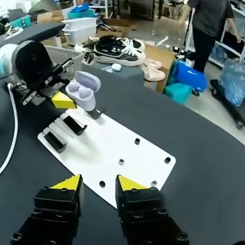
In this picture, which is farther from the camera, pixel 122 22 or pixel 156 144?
pixel 122 22

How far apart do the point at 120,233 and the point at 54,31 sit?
1.587 m

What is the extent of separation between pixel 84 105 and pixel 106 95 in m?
0.228

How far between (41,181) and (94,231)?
0.493 feet

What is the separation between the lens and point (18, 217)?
7.32 inches

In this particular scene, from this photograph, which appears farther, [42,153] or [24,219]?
[42,153]

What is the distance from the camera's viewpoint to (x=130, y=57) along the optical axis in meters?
0.724

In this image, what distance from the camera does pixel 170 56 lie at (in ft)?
3.831

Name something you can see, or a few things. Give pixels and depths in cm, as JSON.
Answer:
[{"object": "case", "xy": [82, 92], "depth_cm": 18.7}]

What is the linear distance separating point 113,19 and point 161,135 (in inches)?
112.81

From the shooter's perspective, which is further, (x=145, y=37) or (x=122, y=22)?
(x=145, y=37)

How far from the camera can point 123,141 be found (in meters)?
0.318

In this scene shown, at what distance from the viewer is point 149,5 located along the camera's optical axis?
367.2 centimetres

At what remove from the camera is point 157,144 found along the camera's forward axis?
0.329 meters

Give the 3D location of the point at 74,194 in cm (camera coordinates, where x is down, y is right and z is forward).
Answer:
(4.7, -2.9, 7.9)

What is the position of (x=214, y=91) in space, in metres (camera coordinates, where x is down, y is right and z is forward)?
(-0.433, 1.330, 1.688)

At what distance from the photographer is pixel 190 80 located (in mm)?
1200

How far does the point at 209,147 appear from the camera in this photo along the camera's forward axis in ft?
1.088
